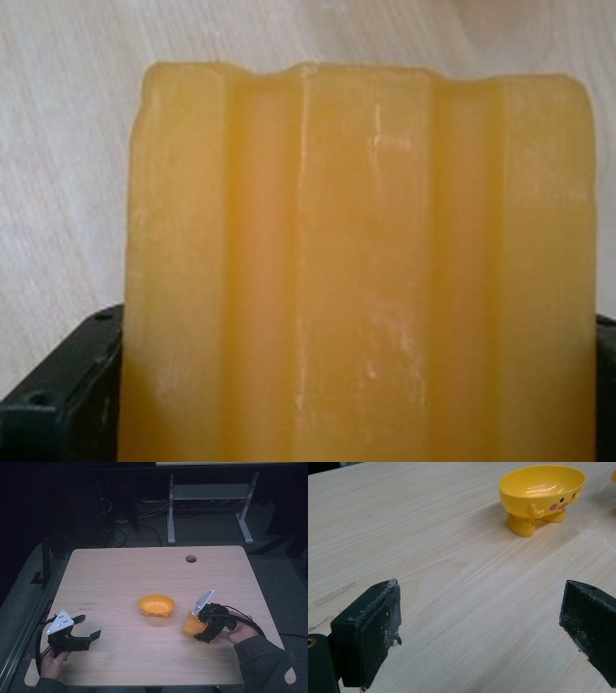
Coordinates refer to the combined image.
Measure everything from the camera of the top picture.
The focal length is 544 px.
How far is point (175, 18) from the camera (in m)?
0.16
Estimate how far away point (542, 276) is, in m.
0.07
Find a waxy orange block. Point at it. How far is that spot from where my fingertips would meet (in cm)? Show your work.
Where the fingertips would meet: at (334, 323), depth ~ 11.2 cm
Waxy orange block: at (360, 328), depth ~ 7.2 cm
Ahead = object depth - fingertip depth = 7.2 - 11.2 = -4.0 cm
Right of the fingertips ~ 0.0 cm
Down from the fingertips ~ -0.2 cm
Straight-line distance = sqrt(ahead**2 + right**2 + down**2) = sqrt((-4.0)**2 + 0.0**2 + (-0.2)**2) = 4.0 cm
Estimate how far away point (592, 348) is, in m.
0.08
